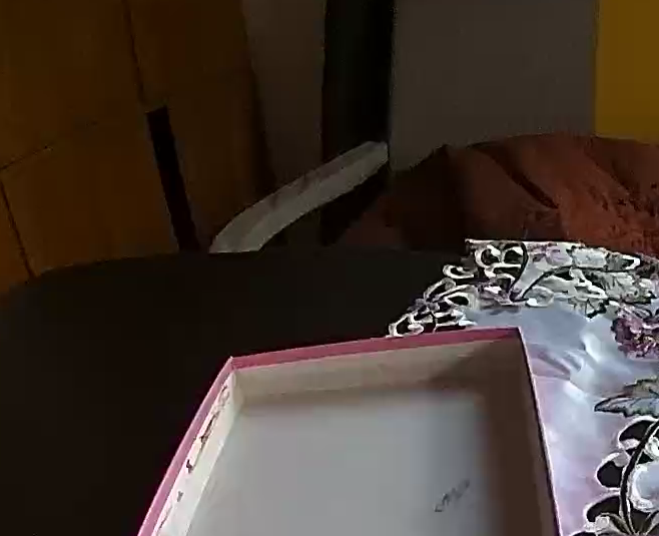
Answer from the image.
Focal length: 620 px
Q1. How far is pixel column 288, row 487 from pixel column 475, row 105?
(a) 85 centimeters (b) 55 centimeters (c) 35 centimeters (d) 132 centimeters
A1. (a)

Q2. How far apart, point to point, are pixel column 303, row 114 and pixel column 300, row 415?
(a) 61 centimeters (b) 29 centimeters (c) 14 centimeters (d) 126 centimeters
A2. (d)

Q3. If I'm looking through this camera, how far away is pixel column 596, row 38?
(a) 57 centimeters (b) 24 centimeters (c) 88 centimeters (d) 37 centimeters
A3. (c)

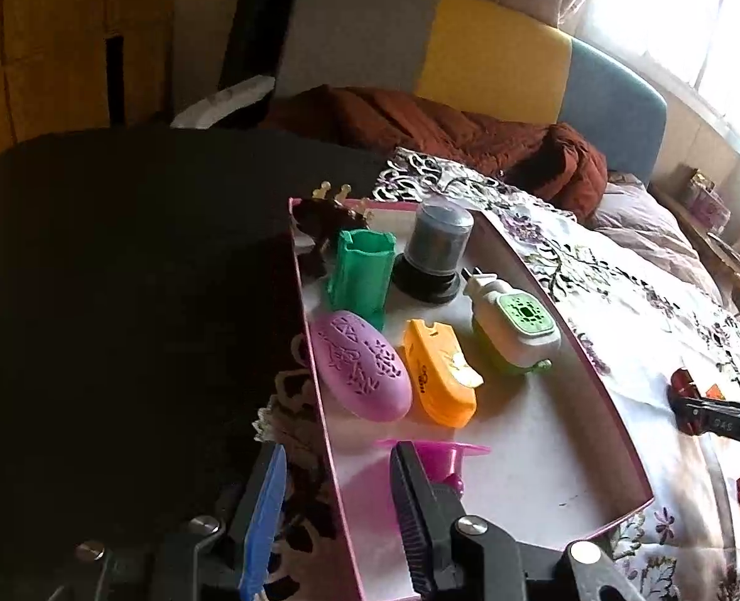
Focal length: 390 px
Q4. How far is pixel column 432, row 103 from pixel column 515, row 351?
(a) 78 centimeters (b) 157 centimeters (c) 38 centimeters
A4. (a)

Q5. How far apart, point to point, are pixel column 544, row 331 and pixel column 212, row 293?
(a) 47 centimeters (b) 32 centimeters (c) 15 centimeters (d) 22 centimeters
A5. (d)

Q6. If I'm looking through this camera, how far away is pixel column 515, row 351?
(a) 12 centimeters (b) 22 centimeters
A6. (b)

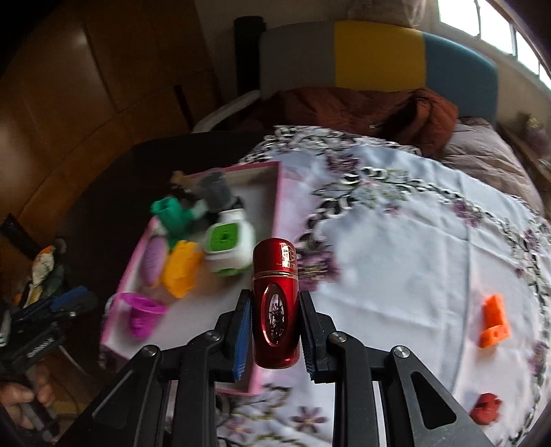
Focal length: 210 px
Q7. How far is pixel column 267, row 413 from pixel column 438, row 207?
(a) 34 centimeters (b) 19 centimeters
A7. (a)

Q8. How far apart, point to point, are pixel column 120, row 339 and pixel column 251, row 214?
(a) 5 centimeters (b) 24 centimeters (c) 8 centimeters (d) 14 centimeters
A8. (b)

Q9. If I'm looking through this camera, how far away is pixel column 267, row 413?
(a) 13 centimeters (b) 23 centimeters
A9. (a)

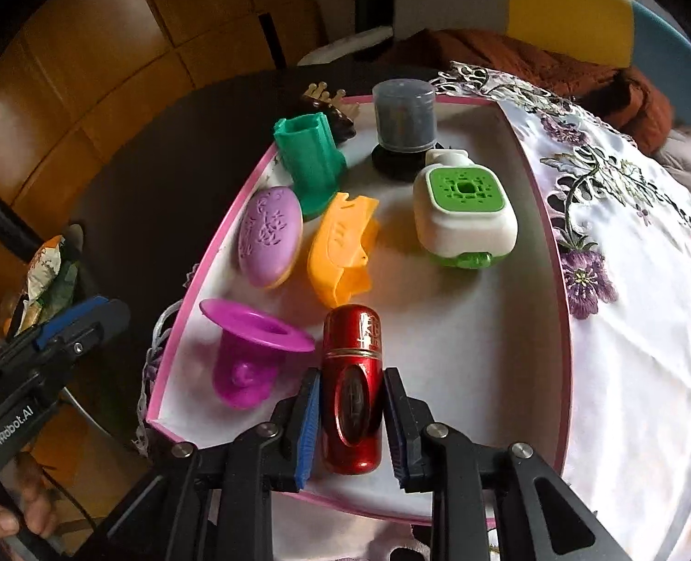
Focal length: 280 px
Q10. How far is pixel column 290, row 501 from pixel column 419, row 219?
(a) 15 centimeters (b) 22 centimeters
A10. (a)

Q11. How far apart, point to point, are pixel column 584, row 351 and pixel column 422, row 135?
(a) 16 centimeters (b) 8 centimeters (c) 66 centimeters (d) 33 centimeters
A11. (a)

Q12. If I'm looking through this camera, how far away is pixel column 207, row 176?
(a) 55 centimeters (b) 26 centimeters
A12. (b)

